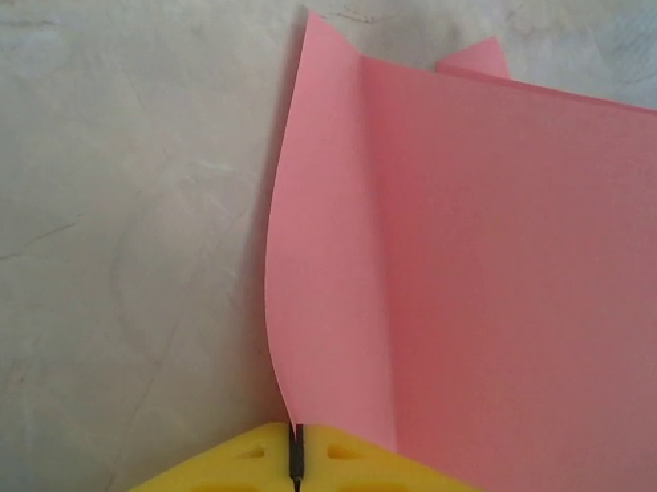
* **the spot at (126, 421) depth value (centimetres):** 7.5
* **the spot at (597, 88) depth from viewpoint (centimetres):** 19.1
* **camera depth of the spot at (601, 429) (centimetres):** 11.1
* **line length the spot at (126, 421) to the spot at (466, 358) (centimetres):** 6.8
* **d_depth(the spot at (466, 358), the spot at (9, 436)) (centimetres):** 4.6
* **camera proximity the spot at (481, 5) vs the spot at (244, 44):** spot at (244, 44)
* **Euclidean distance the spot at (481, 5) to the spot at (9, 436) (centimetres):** 13.9
